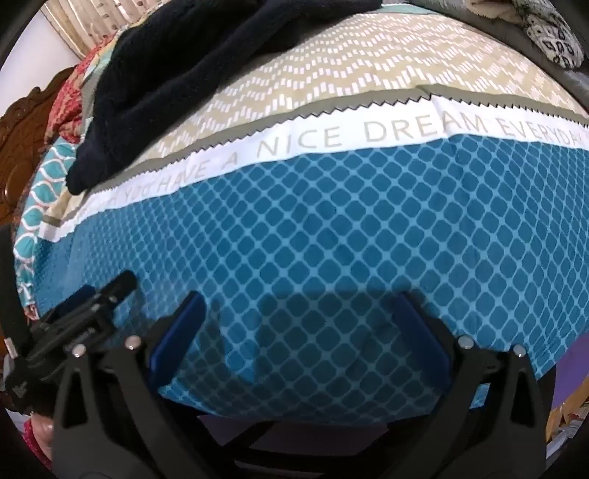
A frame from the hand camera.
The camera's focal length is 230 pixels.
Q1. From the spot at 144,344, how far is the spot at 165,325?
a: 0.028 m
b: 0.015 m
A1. b

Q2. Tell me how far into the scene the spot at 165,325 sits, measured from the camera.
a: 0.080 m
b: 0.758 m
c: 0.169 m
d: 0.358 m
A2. a

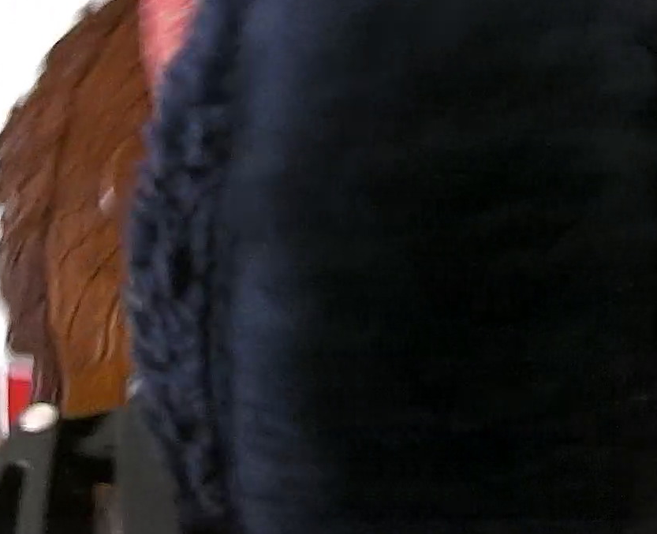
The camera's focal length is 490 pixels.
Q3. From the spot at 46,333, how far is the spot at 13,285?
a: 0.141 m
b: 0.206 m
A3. a

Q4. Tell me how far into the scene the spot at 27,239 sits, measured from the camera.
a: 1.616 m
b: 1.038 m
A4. b

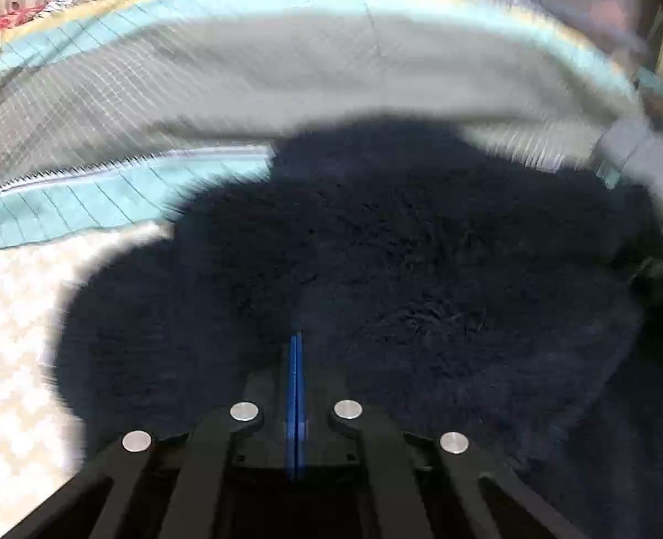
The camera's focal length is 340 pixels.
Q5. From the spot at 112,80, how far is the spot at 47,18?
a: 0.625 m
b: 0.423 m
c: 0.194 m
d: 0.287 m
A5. d

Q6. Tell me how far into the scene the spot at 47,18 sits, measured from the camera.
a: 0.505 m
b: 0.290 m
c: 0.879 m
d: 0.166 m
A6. b

